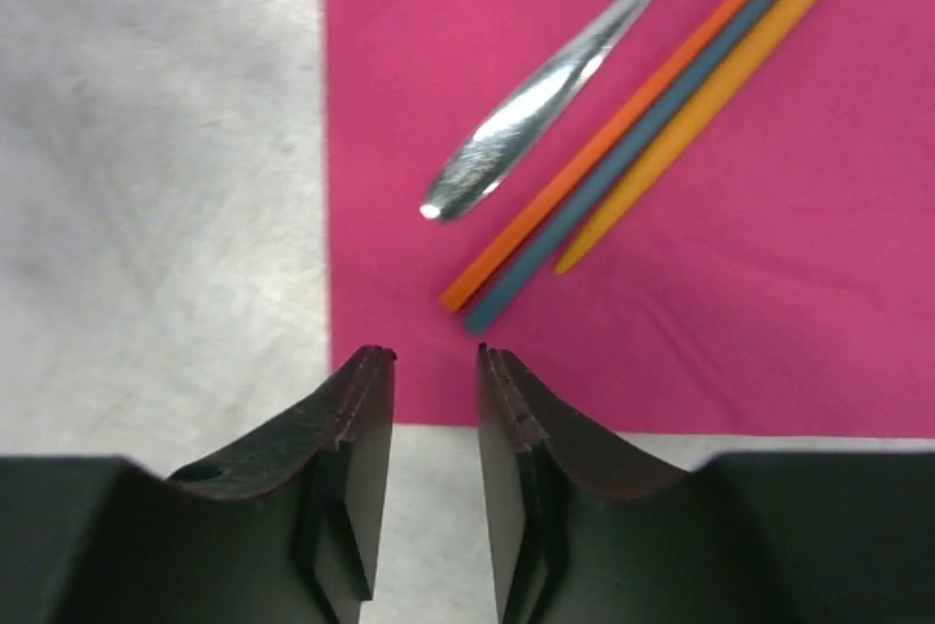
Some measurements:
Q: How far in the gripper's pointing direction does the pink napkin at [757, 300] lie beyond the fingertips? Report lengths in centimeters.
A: The pink napkin at [757, 300] is 3.2 cm ahead.
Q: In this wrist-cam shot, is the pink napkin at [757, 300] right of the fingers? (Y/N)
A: Y
